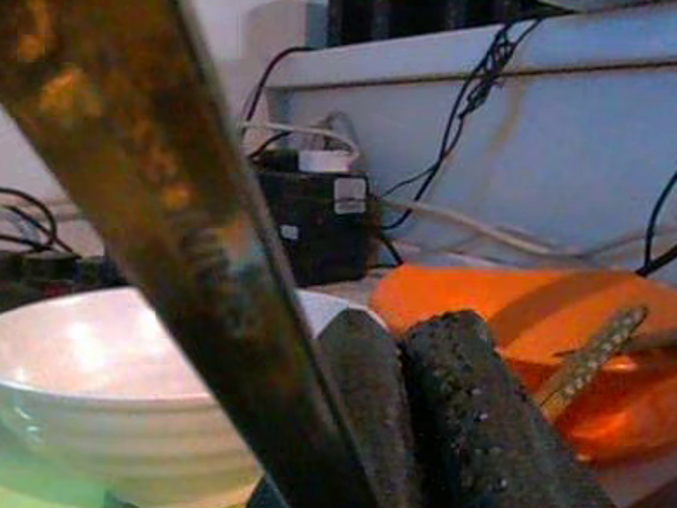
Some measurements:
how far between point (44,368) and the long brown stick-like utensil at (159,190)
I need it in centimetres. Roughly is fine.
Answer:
I'd say 28 centimetres.
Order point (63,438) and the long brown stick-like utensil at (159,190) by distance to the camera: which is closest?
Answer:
The nearer one is the long brown stick-like utensil at (159,190).
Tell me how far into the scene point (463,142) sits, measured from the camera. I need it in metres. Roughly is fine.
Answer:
About 0.63 metres.
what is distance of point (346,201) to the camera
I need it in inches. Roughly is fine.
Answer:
27 inches, roughly.
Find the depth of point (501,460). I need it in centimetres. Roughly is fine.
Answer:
The depth is 6 centimetres.
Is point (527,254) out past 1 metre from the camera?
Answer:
no
